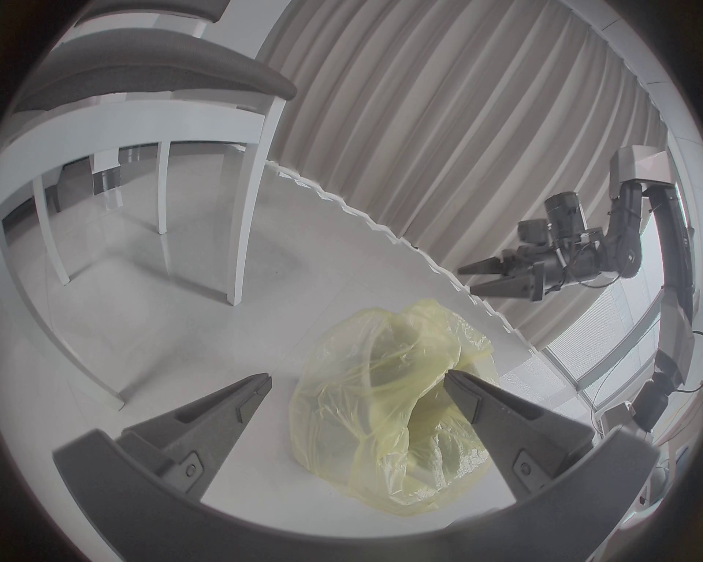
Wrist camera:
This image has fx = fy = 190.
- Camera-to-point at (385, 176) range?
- about 118 centimetres
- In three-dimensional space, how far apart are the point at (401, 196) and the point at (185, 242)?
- about 119 centimetres
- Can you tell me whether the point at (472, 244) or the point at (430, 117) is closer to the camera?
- the point at (430, 117)
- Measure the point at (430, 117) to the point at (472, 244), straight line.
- about 87 centimetres
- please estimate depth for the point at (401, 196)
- about 118 centimetres
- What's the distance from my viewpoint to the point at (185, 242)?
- about 46 centimetres
